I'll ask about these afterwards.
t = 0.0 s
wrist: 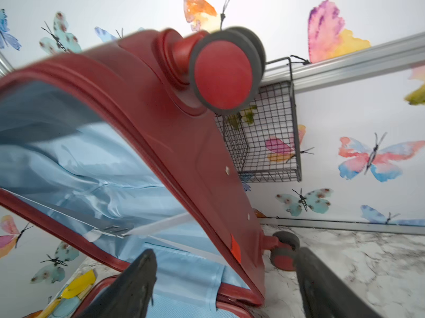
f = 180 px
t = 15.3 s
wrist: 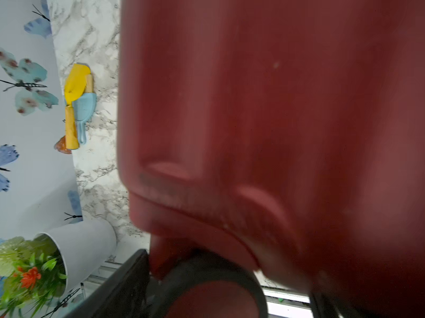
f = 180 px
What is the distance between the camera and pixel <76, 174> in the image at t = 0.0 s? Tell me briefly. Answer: The camera is 32.4 cm from pixel <76, 174> in the image at t = 0.0 s.
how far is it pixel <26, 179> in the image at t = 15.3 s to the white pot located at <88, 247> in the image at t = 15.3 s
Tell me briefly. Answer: Straight line: 24.7 cm.
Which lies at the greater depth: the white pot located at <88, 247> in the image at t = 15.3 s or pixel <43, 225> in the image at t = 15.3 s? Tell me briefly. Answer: That's pixel <43, 225> in the image at t = 15.3 s.
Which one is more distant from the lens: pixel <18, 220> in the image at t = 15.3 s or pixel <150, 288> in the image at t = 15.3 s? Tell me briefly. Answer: Probably pixel <18, 220> in the image at t = 15.3 s.
